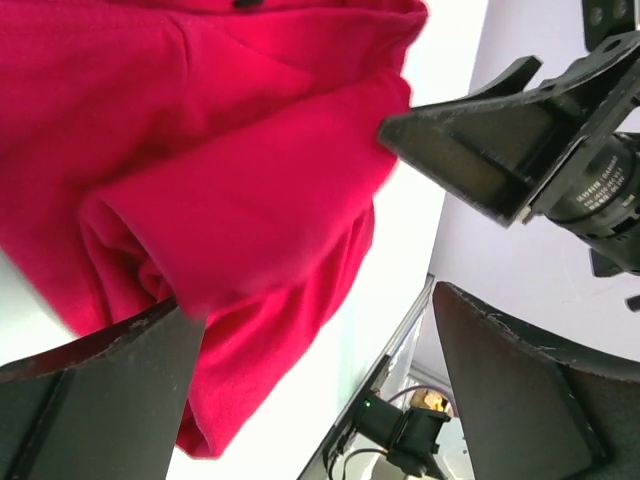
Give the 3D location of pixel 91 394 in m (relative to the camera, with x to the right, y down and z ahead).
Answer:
(-0.045, 0.029, 0.075)

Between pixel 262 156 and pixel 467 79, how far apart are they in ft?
1.470

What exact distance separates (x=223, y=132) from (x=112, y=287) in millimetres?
77

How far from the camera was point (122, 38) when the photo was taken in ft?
0.372

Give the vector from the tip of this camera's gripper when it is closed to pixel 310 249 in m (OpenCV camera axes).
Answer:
(-0.003, -0.015, 0.005)

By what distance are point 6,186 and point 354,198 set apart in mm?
127

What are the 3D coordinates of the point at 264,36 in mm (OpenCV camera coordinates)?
(-27, -93, 175)

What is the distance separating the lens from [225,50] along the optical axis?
156 mm

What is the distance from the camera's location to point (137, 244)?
13.5 cm

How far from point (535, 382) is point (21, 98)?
13.9cm

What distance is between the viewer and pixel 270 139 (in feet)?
0.554

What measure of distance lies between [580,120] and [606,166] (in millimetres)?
38

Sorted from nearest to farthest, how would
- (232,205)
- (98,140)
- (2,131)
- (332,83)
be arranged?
(2,131) < (98,140) < (232,205) < (332,83)

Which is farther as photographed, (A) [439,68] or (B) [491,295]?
(B) [491,295]

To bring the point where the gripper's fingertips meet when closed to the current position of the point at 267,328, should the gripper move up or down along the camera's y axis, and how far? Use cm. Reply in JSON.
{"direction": "down", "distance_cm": 2.7}

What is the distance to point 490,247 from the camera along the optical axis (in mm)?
694

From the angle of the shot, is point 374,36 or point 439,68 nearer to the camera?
point 374,36

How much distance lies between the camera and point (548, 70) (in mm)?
512

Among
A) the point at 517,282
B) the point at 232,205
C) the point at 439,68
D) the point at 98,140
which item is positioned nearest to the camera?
the point at 98,140

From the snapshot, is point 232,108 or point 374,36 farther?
point 374,36

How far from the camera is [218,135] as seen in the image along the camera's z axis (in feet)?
0.546

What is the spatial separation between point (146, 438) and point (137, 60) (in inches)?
4.34

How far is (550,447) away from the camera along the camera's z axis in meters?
0.074

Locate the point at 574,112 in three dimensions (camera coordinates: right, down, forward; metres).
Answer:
(0.122, -0.063, 0.188)

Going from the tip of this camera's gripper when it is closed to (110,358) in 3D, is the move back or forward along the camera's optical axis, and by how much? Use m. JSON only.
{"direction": "back", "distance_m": 0.068}

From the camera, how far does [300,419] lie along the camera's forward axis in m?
0.415

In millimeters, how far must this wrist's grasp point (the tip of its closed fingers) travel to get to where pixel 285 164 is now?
56
